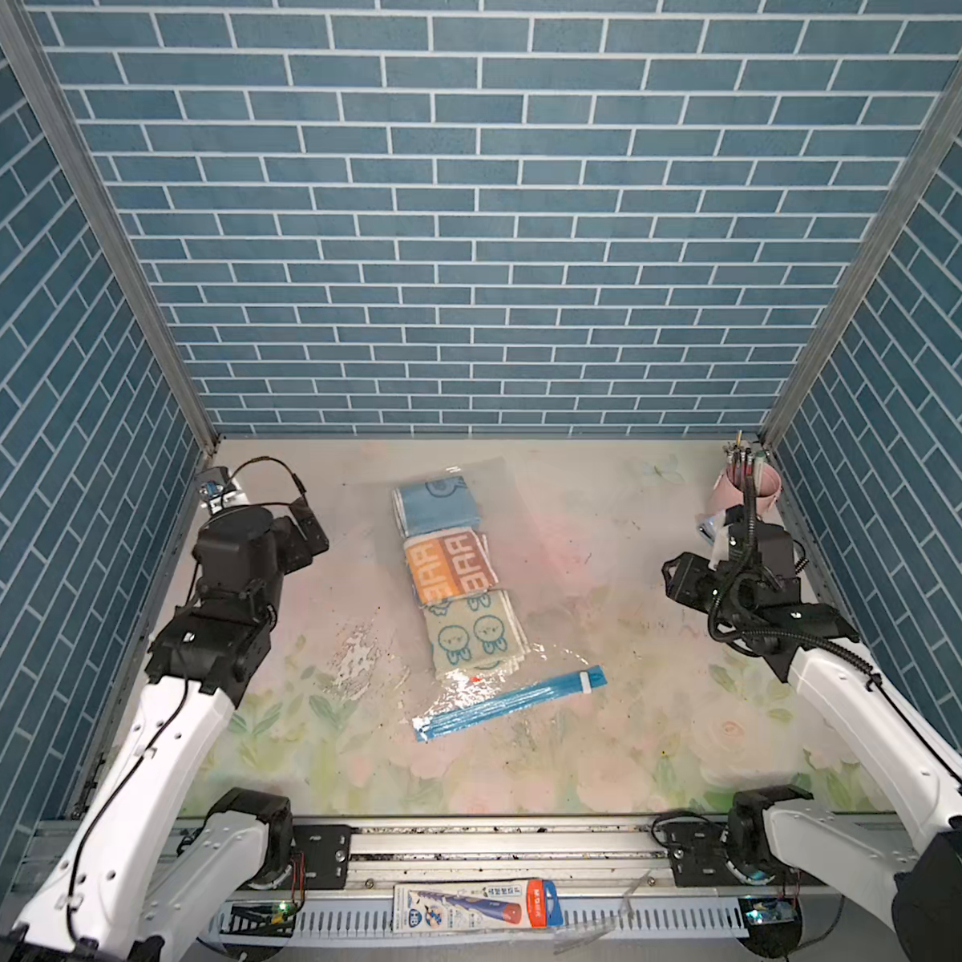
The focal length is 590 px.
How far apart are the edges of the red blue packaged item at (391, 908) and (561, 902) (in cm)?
20.6
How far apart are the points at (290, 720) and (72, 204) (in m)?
0.813
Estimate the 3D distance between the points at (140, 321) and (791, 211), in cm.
108.2
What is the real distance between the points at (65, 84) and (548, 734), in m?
1.097
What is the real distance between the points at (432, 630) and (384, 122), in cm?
73.9
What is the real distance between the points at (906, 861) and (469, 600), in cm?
60.5
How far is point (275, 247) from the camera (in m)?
0.941
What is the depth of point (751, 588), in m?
0.650
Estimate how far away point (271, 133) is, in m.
0.822
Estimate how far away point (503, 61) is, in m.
0.754
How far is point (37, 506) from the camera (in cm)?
77.4
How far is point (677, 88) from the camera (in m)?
0.784
